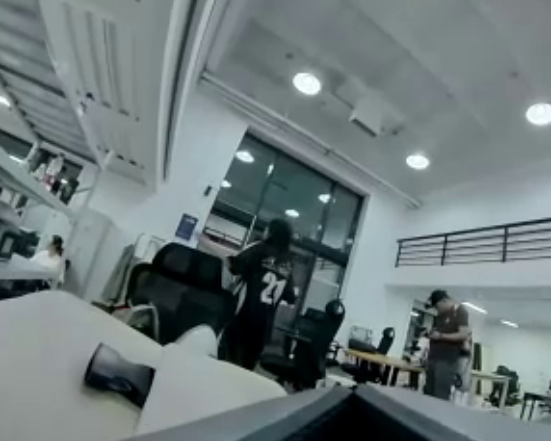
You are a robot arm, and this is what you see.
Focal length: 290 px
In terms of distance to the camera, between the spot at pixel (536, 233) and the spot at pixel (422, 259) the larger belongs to the spot at pixel (422, 259).
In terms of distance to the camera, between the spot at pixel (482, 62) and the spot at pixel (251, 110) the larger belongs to the spot at pixel (251, 110).
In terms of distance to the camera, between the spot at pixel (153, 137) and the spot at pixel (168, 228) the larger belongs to the spot at pixel (168, 228).
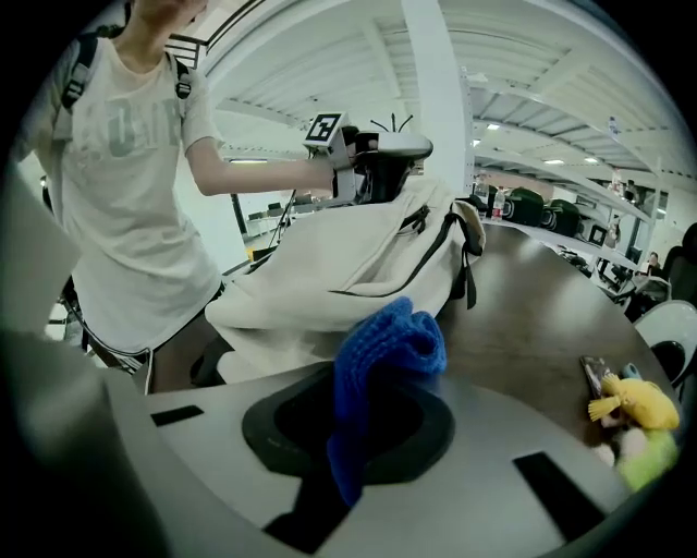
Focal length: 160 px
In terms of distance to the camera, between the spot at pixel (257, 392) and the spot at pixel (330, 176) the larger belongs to the spot at pixel (330, 176).
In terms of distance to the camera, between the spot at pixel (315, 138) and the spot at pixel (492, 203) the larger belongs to the spot at pixel (492, 203).
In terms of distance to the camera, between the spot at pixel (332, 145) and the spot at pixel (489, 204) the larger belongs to the spot at pixel (489, 204).
